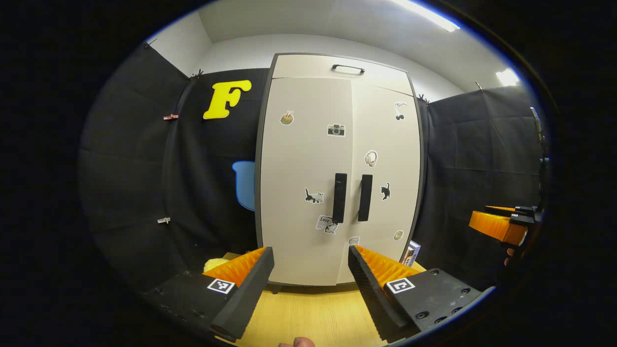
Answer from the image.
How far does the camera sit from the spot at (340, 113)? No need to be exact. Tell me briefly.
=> The depth is 41 centimeters.
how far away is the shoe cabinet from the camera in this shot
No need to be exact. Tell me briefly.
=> It's about 41 centimeters away.
